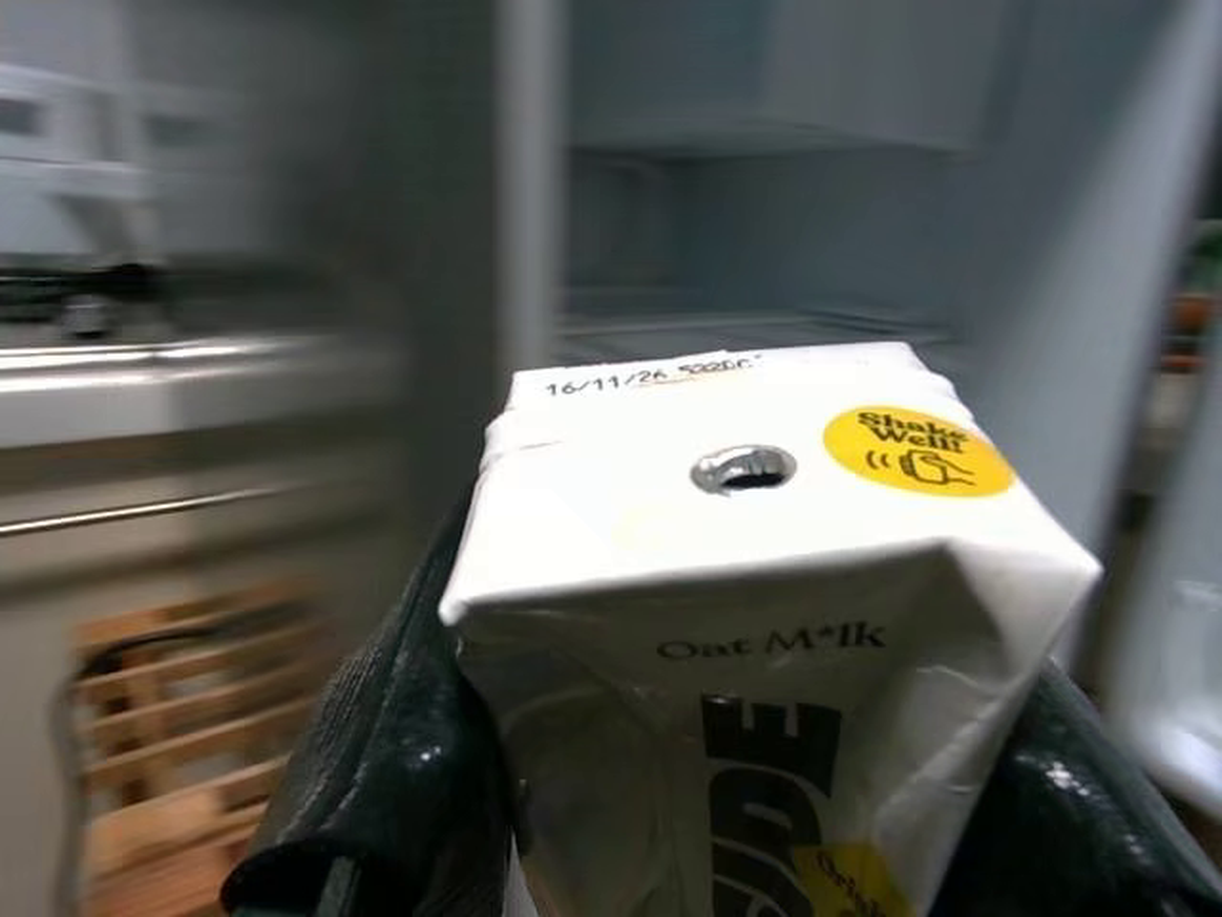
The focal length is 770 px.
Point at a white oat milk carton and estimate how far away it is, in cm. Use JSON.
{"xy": [718, 734], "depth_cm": 6.2}
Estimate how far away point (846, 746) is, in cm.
6.0
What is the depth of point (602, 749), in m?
0.065
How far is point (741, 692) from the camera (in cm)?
5.9
